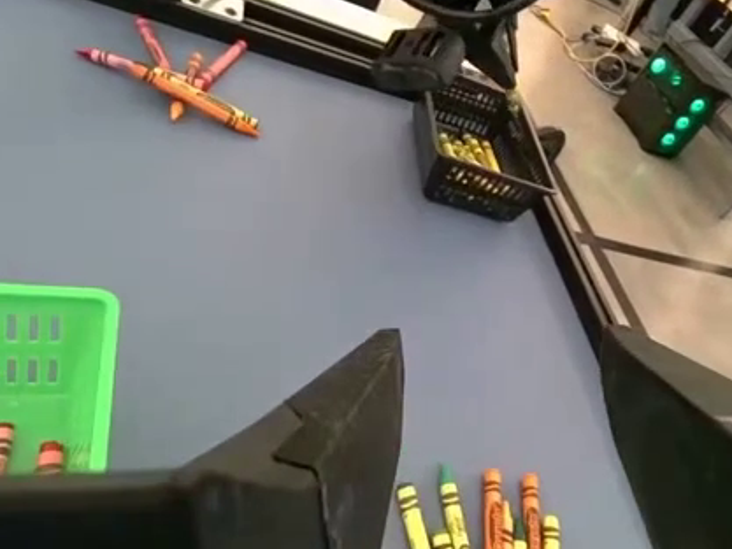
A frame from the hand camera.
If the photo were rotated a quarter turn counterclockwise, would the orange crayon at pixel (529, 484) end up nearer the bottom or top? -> top
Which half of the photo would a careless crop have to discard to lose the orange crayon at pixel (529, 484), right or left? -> right
